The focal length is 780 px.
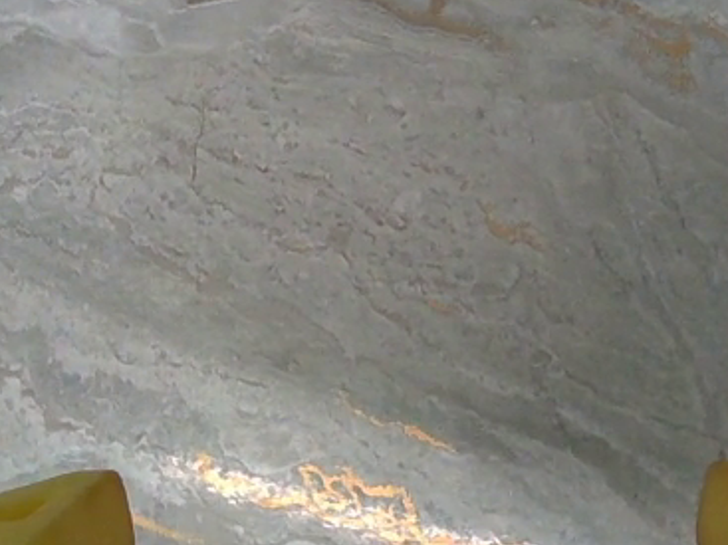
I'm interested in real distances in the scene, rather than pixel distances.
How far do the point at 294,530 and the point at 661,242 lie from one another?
0.101m

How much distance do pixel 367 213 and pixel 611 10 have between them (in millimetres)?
66

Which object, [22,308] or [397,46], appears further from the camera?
[22,308]

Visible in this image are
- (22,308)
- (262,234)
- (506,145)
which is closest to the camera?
(506,145)

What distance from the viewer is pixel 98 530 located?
3.55 inches

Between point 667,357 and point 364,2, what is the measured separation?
100 millimetres

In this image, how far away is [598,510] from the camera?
6.02 inches

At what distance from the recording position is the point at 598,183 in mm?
152

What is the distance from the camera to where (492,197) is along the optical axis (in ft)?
0.526

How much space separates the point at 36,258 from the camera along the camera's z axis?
205 mm

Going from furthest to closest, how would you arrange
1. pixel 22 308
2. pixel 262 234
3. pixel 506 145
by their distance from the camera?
pixel 22 308
pixel 262 234
pixel 506 145

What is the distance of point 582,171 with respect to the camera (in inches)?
6.05

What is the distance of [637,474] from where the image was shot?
15.0 centimetres

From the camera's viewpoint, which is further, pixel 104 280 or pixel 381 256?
pixel 104 280

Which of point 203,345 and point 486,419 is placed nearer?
point 486,419

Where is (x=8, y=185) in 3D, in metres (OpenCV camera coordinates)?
(-0.094, -0.023, 0.209)

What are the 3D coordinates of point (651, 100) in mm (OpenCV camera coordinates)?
(57, -34, 148)

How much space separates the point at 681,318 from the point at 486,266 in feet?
0.130

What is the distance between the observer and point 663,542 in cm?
14.8

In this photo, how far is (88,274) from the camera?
0.653 feet

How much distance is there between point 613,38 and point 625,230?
0.039 m

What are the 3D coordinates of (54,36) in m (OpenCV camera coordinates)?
(-0.081, -0.062, 0.204)

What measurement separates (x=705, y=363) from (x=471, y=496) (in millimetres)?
54
